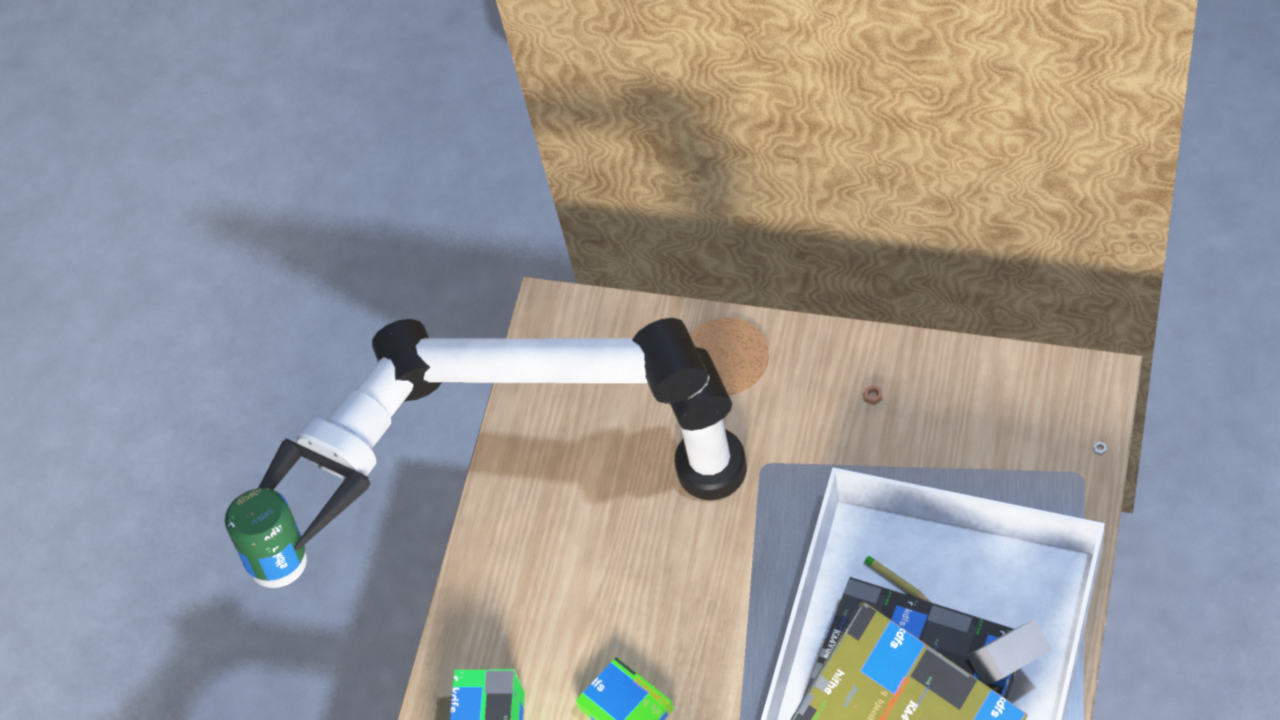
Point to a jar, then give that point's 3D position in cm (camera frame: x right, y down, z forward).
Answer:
(265, 537), at (-38.1, 18.1, 240.8)

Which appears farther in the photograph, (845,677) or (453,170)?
(453,170)

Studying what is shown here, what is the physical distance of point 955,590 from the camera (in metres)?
2.597

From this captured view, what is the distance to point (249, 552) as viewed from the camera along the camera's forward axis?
7.953 ft

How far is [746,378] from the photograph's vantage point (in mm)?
2759

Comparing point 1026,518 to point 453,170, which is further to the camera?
point 453,170

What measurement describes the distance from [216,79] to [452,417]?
0.807 m

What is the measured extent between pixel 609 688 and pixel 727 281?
0.710 meters

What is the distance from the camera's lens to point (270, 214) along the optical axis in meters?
3.865

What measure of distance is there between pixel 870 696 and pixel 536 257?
1501 millimetres

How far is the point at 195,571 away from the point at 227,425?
24.8 cm

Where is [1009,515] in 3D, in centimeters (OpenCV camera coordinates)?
(40.2, 16.9, 257.5)

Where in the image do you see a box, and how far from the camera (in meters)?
[623,696], 2.559 meters

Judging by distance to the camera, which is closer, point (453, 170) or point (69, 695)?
point (69, 695)

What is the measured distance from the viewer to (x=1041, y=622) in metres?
2.566

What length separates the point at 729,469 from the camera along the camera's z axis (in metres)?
2.669

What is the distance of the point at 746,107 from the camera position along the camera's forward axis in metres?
2.728

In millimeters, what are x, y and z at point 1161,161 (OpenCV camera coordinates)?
(582, -222, 2641)

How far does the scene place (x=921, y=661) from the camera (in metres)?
2.420
